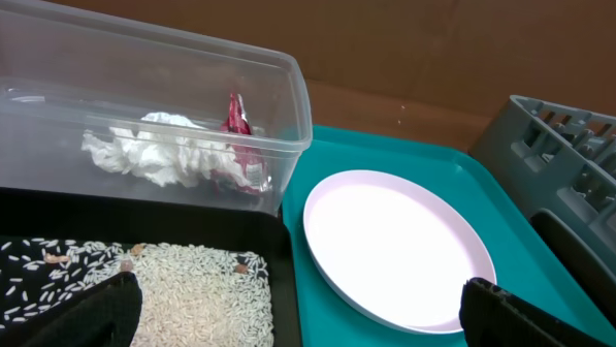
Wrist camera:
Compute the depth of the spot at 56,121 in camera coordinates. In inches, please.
Approximately 8.2 in.

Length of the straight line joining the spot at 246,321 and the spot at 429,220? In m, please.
Straight line: 0.221 m.

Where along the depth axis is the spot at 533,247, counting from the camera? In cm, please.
Estimated at 38.4 cm.

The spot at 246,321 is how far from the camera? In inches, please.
It's 9.3 in away.

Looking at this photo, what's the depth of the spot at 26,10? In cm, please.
Around 31.6 cm.

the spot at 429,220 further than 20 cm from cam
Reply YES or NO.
YES

